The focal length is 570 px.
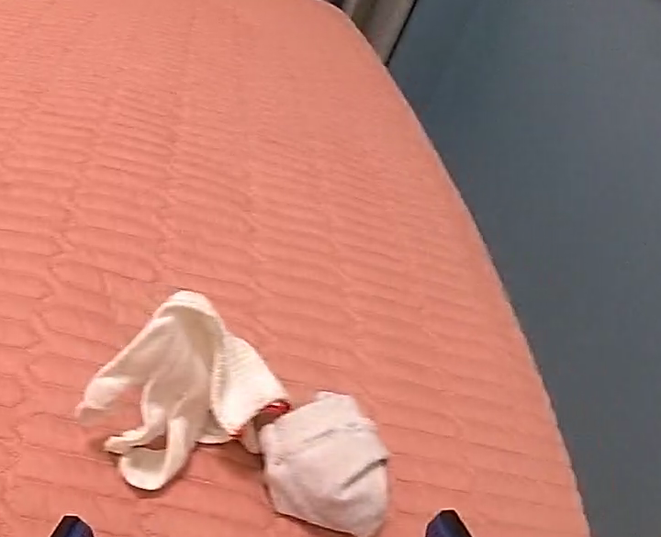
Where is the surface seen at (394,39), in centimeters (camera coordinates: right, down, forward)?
(20.5, -70.1, 161.5)

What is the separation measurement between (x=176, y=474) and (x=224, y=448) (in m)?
0.030

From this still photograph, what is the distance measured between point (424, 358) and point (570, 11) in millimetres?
1147

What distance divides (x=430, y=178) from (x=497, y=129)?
0.873 meters

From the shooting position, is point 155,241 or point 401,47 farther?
point 401,47

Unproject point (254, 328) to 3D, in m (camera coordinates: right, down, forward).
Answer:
(-0.046, 0.036, 0.343)

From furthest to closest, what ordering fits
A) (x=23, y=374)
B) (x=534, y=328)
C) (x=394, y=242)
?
(x=534, y=328)
(x=394, y=242)
(x=23, y=374)

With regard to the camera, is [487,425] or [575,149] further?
[575,149]

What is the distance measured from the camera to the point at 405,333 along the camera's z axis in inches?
15.58

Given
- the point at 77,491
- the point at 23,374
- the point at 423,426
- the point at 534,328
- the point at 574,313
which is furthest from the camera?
the point at 534,328

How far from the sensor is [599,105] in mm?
1053

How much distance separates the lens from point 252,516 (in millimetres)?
252

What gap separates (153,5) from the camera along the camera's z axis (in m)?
0.739

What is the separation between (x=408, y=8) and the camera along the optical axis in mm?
1547

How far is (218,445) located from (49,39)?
1.722 ft

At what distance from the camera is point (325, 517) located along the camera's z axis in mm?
252

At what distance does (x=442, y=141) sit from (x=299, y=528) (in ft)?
4.941

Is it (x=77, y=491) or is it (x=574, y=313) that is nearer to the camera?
(x=77, y=491)

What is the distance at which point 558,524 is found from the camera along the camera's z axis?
1.079 ft

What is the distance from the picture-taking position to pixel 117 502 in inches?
8.98

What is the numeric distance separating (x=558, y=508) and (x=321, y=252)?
0.252 meters

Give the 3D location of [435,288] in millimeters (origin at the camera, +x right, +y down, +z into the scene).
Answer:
(85, 15, 455)

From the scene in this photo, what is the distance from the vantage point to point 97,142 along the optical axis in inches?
16.92
